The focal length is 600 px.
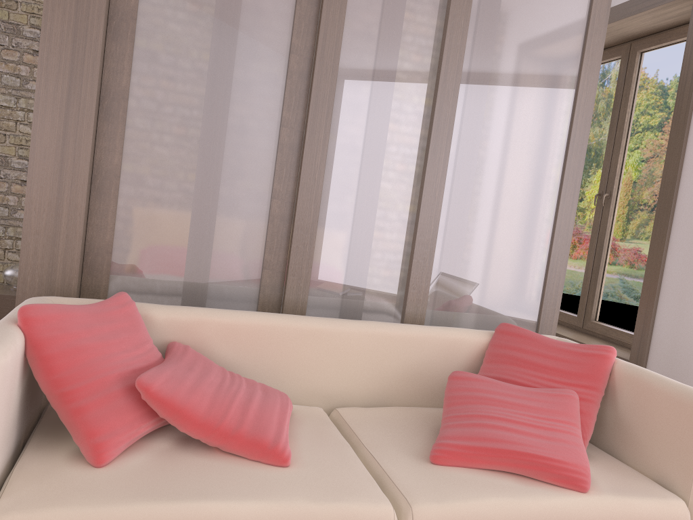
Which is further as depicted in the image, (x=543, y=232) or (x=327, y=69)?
(x=543, y=232)

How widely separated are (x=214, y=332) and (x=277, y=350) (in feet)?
0.79

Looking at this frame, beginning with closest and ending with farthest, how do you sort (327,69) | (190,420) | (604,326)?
(190,420), (327,69), (604,326)

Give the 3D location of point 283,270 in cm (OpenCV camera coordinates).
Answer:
(-27, 4, 257)

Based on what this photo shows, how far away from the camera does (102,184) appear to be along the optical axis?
2.32 meters

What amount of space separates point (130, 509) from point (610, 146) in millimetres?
4404

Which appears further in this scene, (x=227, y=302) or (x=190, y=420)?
(x=227, y=302)

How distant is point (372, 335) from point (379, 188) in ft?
2.17

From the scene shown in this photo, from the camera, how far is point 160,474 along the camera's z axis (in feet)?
5.08

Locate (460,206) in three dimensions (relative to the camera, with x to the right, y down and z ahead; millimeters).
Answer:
(510, -241, 2685)

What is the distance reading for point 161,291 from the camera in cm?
244

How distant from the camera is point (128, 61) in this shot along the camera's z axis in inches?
90.4

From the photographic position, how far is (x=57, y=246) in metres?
2.20

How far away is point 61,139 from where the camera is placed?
216 centimetres

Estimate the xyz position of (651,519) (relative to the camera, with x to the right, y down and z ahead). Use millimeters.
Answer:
(923, 786, 1817)

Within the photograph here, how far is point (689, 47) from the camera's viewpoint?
3.62 meters

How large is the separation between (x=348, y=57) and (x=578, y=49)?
1.10m

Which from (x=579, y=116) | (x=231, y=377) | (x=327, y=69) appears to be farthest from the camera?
(x=579, y=116)

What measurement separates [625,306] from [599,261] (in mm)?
431

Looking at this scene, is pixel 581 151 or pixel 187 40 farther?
pixel 581 151

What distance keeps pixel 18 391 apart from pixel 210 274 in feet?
3.24

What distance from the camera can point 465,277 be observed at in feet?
8.98

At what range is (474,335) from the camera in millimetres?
2504
